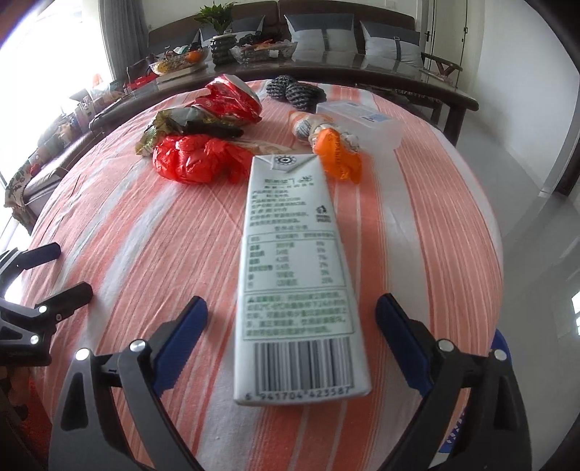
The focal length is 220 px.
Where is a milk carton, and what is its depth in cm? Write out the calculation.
Position in the image: (297, 275)
Edges: (238, 280), (349, 278)
Apparent size = √((349 − 238)² + (280 − 278)²) = 111 px
Physical size ≈ 3.6 cm
Depth = focal length × physical size ÷ apparent size = 220 × 3.6 ÷ 111 = 7.1 cm
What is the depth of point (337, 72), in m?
0.426
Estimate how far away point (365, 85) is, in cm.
44.5
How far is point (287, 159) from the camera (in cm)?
11.4
